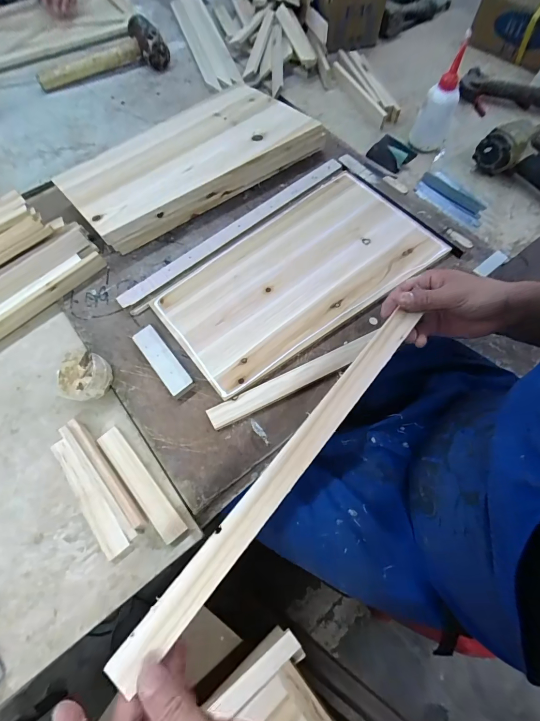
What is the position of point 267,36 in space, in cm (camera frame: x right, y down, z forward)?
(-0.4, -65.5, 67.7)

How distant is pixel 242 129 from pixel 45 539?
0.685m

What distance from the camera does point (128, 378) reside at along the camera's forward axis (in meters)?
0.456

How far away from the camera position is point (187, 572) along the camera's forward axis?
10.50 inches

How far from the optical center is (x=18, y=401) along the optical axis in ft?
1.473

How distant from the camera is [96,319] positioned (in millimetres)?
494

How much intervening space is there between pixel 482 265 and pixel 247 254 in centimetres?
36.9

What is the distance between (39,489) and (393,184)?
703mm

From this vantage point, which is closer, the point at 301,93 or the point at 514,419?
the point at 514,419

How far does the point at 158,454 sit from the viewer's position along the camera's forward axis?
0.417 m

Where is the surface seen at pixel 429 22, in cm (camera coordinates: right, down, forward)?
(36.5, -77.4, 76.7)

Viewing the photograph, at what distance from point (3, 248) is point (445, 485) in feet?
2.210

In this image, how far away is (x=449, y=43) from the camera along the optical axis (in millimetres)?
776

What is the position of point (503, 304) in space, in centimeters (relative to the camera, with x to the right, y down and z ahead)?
(26.2, -6.3, 37.5)

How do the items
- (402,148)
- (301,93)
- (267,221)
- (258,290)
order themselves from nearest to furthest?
1. (258,290)
2. (267,221)
3. (402,148)
4. (301,93)

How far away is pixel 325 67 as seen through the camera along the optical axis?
0.694 m

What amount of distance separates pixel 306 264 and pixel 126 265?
0.940 ft

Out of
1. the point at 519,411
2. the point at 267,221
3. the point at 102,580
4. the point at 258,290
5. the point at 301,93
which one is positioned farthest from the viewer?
the point at 301,93

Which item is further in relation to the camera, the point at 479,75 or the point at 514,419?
the point at 479,75

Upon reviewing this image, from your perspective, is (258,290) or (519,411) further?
(258,290)

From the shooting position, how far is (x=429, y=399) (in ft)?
1.695

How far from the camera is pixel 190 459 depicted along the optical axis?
16.22 inches

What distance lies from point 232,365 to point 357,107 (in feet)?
2.088
